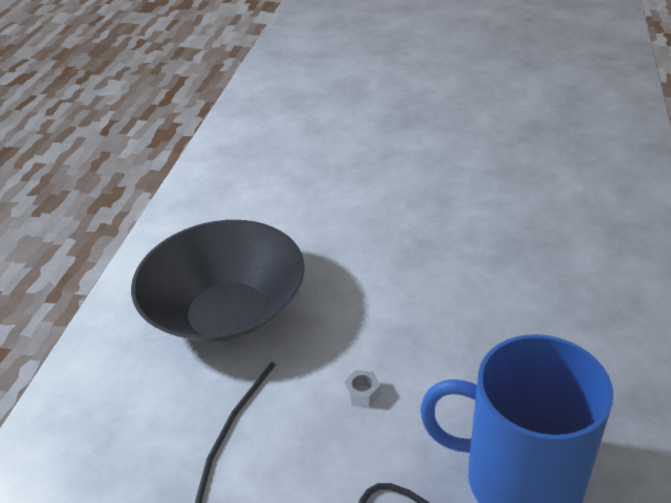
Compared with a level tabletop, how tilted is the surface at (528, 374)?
90°.
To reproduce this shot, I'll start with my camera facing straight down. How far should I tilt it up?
49°.
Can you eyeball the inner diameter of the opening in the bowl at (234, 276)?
6 inches.
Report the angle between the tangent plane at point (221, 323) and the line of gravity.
90°.
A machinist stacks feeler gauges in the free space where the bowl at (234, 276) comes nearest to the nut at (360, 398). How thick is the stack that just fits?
3 inches.
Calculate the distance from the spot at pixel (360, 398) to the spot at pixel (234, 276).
8 inches.
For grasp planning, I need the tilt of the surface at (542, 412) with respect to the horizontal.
90°.
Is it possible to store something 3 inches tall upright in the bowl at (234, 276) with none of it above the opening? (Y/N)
N.
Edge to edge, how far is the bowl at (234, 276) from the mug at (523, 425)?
6 inches.
